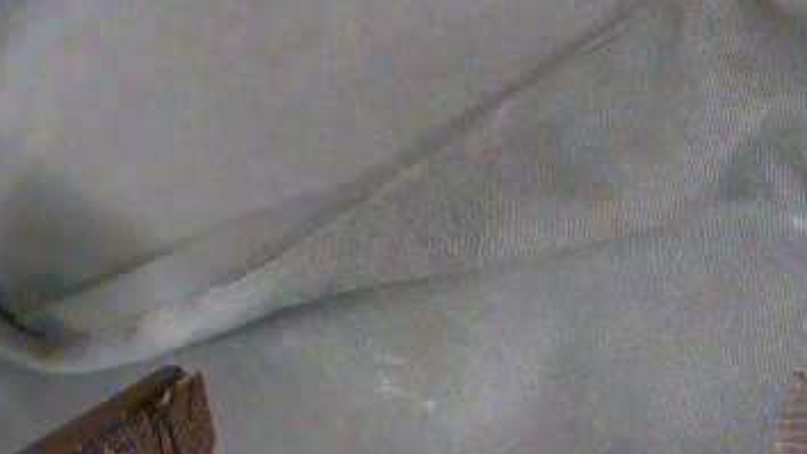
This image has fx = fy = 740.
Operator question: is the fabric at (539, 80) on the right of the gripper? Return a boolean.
True

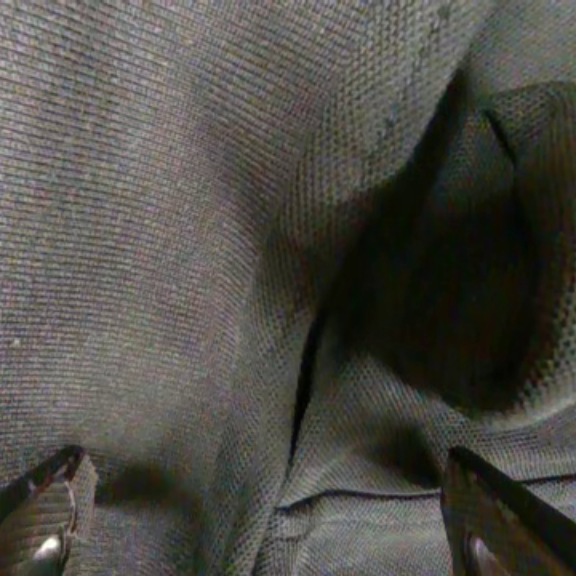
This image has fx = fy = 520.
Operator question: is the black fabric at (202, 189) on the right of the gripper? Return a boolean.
False

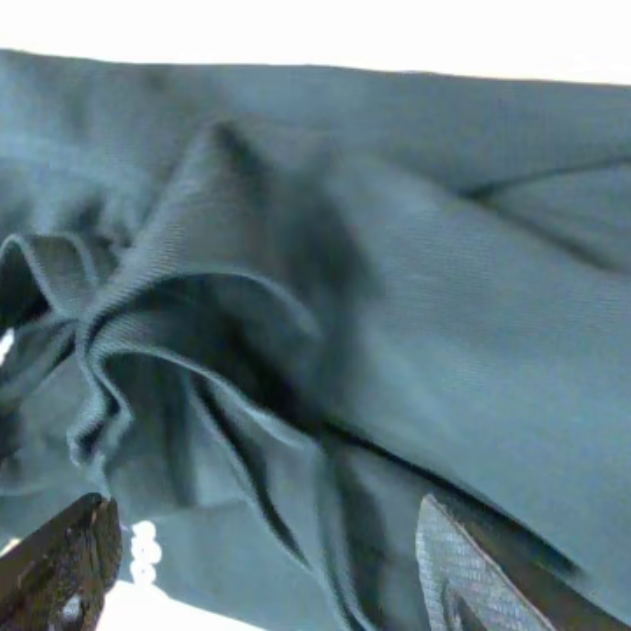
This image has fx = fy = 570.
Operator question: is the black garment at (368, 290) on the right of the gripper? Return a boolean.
True

